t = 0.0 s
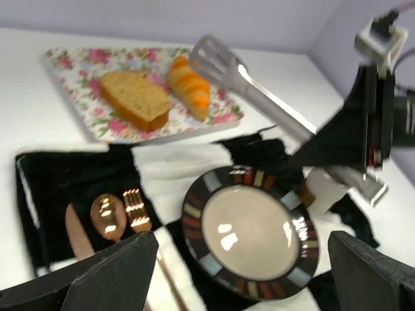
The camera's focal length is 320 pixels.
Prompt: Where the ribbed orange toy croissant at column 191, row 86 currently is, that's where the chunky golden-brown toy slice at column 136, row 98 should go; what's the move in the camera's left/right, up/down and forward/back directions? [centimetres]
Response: right 7.7 cm; up 4.1 cm; forward 6.0 cm

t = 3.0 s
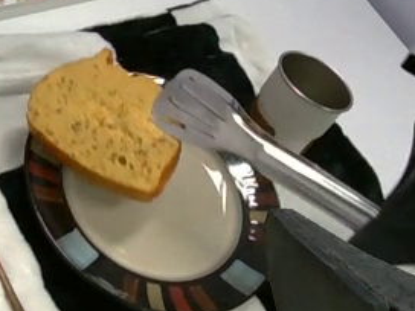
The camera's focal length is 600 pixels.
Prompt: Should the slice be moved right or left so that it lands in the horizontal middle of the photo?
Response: right

